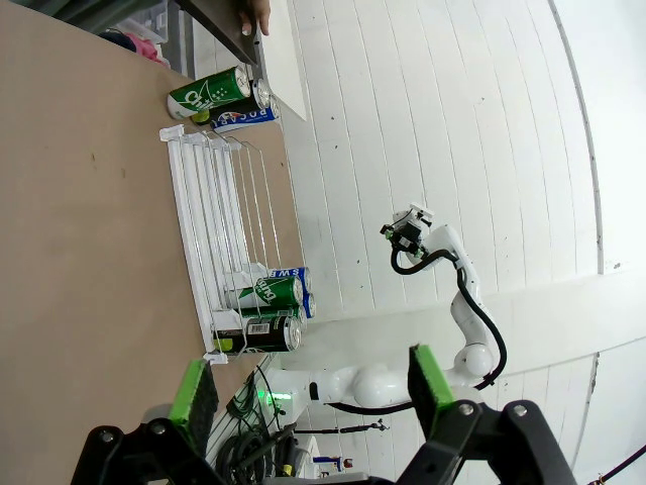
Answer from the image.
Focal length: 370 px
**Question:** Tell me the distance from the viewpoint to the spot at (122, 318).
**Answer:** The spot at (122, 318) sits about 0.39 metres away.

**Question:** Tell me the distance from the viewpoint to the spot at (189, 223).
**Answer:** The spot at (189, 223) sits about 0.55 metres away.

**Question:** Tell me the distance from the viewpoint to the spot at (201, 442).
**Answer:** The spot at (201, 442) sits about 0.11 metres away.

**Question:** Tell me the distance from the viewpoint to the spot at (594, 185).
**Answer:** The spot at (594, 185) sits about 1.80 metres away.

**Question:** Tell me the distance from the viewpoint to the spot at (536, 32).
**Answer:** The spot at (536, 32) sits about 1.73 metres away.

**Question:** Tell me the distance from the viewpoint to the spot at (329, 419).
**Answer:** The spot at (329, 419) sits about 2.26 metres away.

